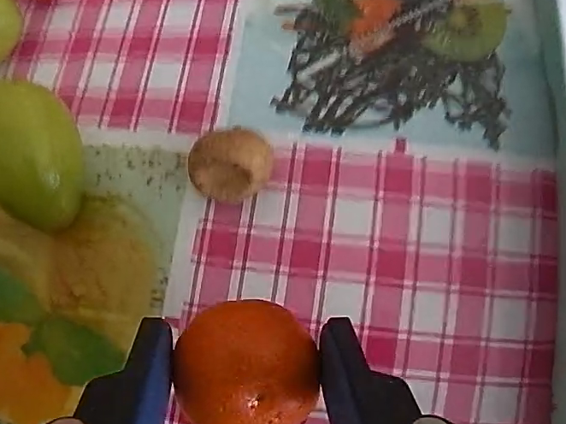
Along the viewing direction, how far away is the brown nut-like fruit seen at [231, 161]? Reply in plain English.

The brown nut-like fruit seen at [231, 161] has a depth from the camera of 14.6 cm.

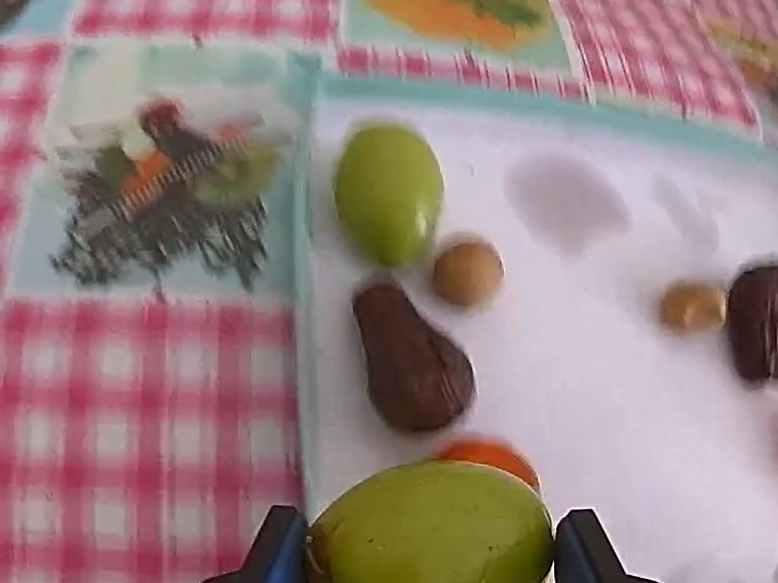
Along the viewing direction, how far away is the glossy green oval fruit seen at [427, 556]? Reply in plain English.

The glossy green oval fruit seen at [427, 556] has a depth from the camera of 10.2 cm.

